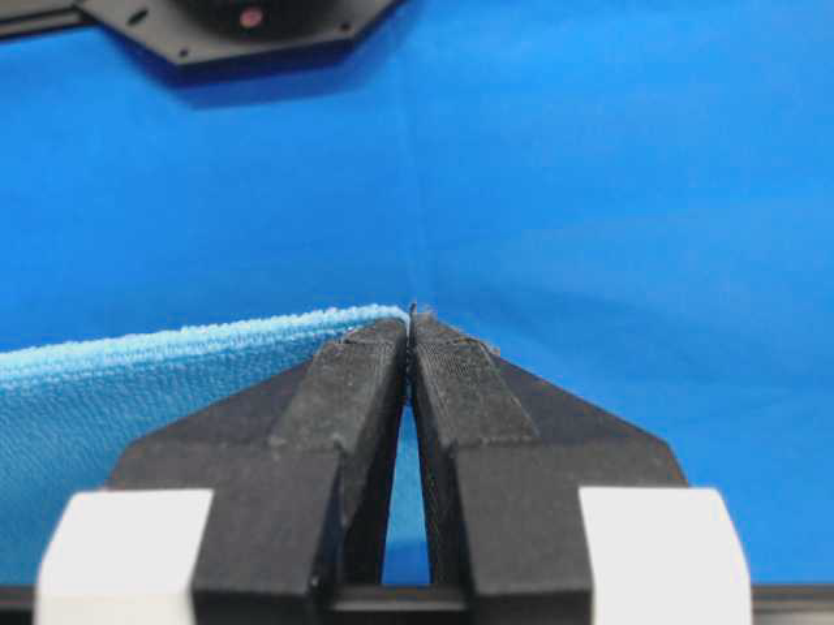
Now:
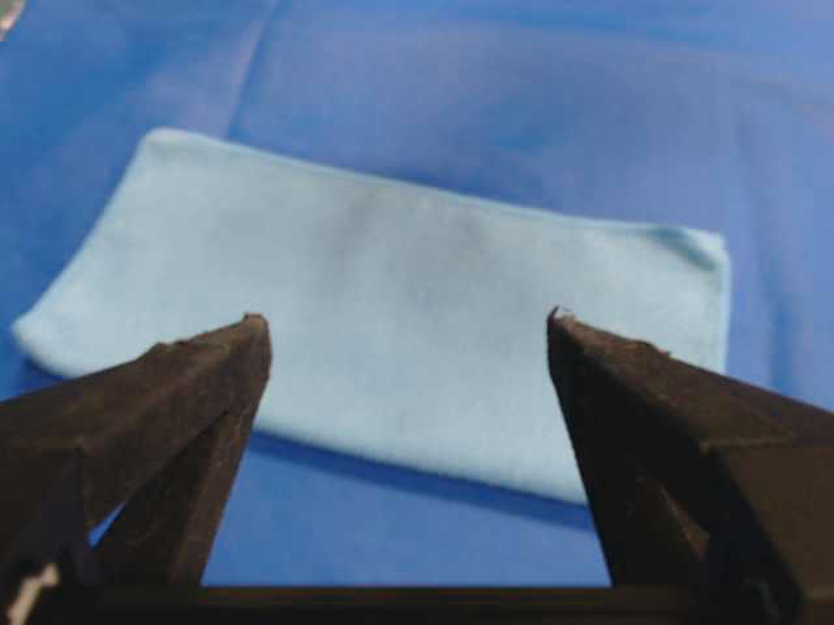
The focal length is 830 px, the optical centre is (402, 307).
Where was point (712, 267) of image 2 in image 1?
out of view
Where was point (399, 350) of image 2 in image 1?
out of view
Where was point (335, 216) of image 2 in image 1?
out of view
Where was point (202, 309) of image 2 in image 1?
out of view
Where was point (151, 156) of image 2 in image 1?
out of view
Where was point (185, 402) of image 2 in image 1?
on the gripper
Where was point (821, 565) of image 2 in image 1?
on the gripper
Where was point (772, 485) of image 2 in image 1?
on the gripper
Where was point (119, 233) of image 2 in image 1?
out of view
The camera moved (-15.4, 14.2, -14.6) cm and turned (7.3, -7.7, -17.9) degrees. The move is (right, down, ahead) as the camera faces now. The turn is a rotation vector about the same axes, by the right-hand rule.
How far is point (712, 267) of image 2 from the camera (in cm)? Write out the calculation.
In image 1: out of view, so can't triangulate
Depth by eye ≈ 37.8 cm
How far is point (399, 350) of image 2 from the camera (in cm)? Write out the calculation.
In image 1: out of view, so can't triangulate
Depth by eye ≈ 35.1 cm
